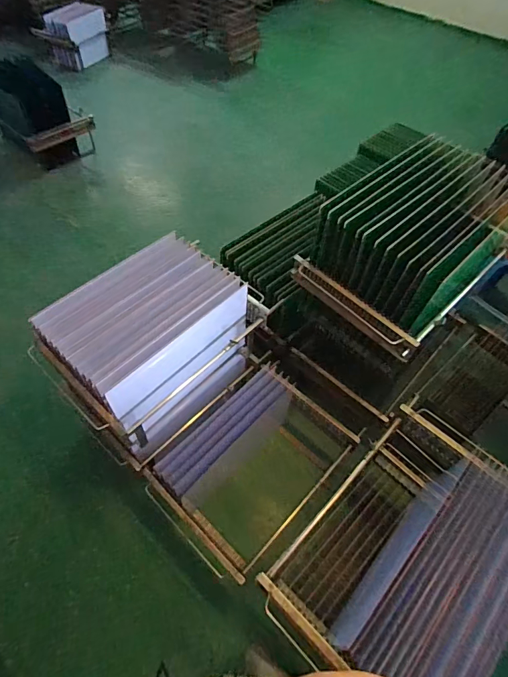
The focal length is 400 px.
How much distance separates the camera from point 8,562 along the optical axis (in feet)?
4.117

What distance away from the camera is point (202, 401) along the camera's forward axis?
1.347 m

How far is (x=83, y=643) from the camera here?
1.198 m

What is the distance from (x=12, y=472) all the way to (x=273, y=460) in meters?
0.913

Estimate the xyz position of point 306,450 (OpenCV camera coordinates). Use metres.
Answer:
(0.192, 0.409, 1.476)

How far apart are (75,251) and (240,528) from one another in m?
1.749

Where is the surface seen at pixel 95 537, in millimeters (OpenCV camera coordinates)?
(-517, 650, 1319)

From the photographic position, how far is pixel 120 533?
1.324 meters

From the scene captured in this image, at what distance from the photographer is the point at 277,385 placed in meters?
1.387

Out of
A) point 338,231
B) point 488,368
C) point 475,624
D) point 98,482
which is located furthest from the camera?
point 488,368

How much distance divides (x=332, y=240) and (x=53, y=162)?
2.170 meters

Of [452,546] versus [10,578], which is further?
[10,578]

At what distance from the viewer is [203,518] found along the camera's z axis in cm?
137.0

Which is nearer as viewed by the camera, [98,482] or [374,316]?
[374,316]

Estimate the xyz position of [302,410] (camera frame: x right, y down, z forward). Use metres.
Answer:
(0.180, 0.266, 1.497)

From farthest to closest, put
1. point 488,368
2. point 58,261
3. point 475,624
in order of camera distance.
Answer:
point 58,261
point 488,368
point 475,624

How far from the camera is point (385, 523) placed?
3.719ft

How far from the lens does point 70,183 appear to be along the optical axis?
7.940 ft

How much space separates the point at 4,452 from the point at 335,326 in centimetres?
125.7

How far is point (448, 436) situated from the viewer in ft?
3.349

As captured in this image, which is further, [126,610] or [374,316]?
[126,610]

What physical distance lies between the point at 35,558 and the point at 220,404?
0.754 metres

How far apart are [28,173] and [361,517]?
2.578 metres
